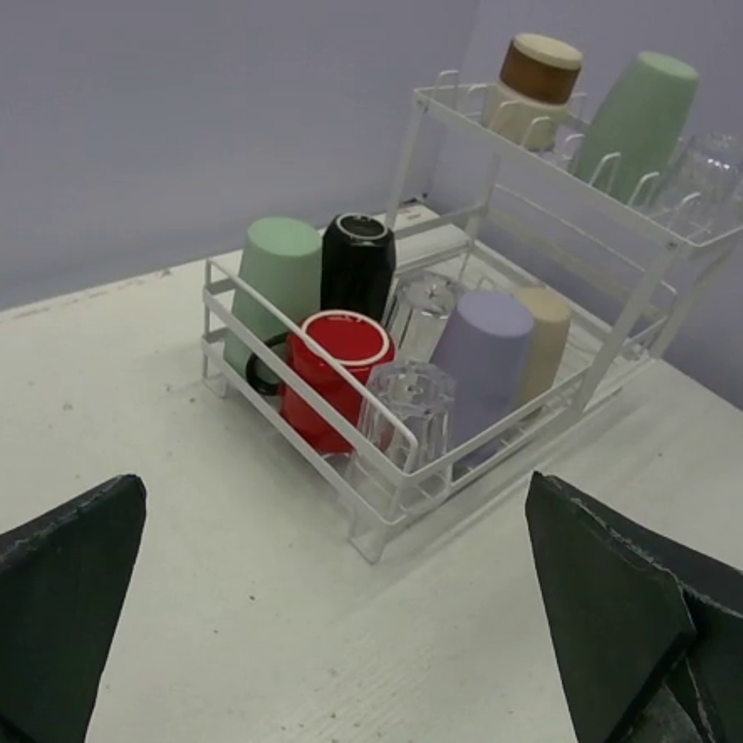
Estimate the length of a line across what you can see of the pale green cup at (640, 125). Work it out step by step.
Actual size: about 6.9 cm
Edges: (601, 106), (676, 143)
Apparent size = sqrt((676 - 601)^2 + (143 - 106)^2) = 84 px
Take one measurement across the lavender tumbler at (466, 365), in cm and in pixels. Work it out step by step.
Actual size: about 6.9 cm
Edges: (434, 357), (520, 379)
Apparent size = sqrt((520 - 434)^2 + (379 - 357)^2) = 89 px
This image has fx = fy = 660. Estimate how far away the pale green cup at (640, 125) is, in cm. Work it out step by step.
Depth = focal length * actual size / apparent size = 660 * 6.9 / 84 = 54.2 cm
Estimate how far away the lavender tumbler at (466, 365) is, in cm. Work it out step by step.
Depth = focal length * actual size / apparent size = 660 * 6.9 / 89 = 51.2 cm
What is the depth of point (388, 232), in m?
0.592
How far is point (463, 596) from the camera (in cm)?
51.0
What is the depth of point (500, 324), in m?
0.482
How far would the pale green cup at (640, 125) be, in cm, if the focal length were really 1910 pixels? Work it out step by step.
Depth = focal length * actual size / apparent size = 1910 * 6.9 / 84 = 156.9 cm
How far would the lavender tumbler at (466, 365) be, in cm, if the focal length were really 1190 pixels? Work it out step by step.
Depth = focal length * actual size / apparent size = 1190 * 6.9 / 89 = 92.3 cm
